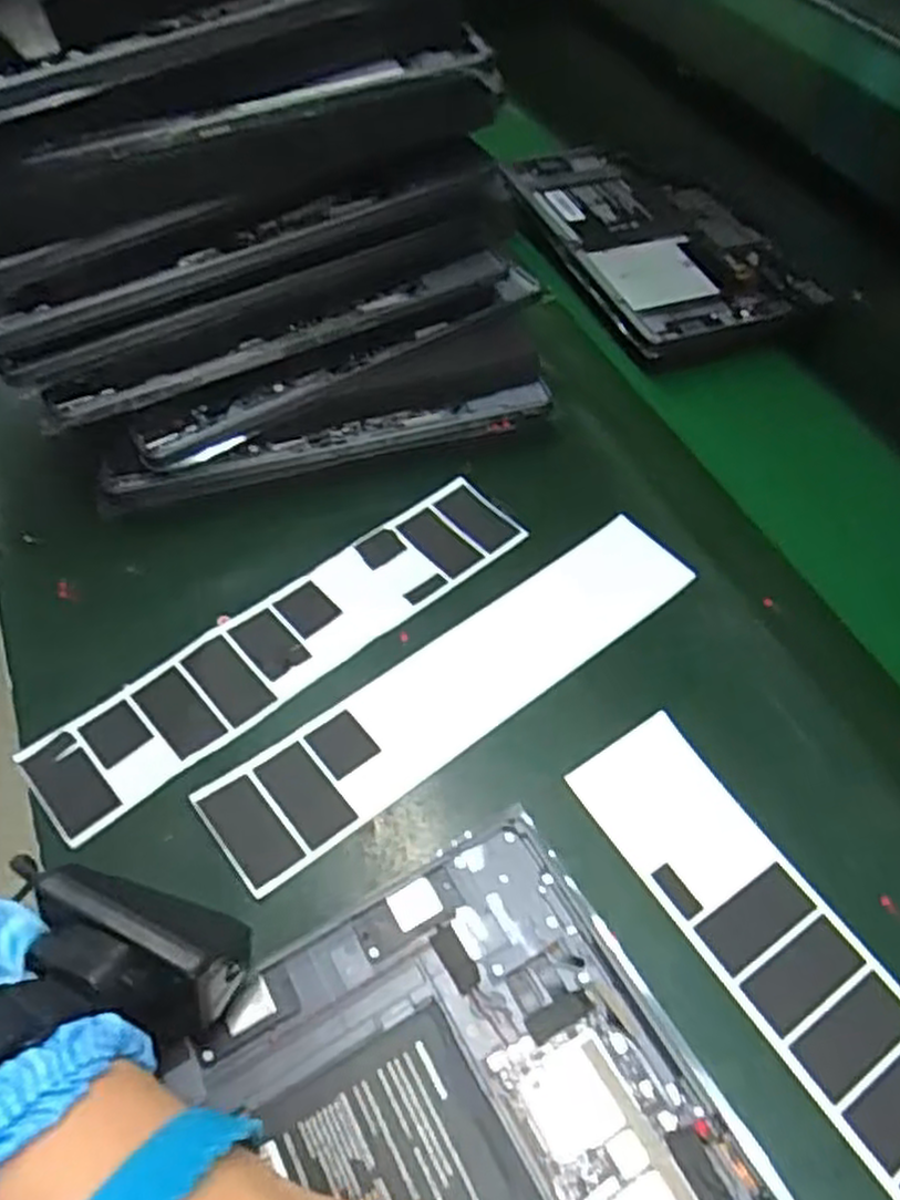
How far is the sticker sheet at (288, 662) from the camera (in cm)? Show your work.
Edges: (41, 805), (495, 503)
Physical size ≈ 27.6 cm
Size in the image = √((495 − 41)² + (805 − 503)²) = 545 px
Focal length ≈ 820 px
Distance = focal length × physical size ÷ size in the image = 820 × 27.6 ÷ 545 = 41.5 cm
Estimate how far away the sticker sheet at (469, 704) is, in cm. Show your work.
Edges: (220, 851), (670, 551)
Physical size ≈ 26.9 cm
Size in the image = √((670 − 220)² + (851 − 551)²) = 541 px
Distance = focal length × physical size ÷ size in the image = 820 × 26.9 ÷ 541 = 40.8 cm
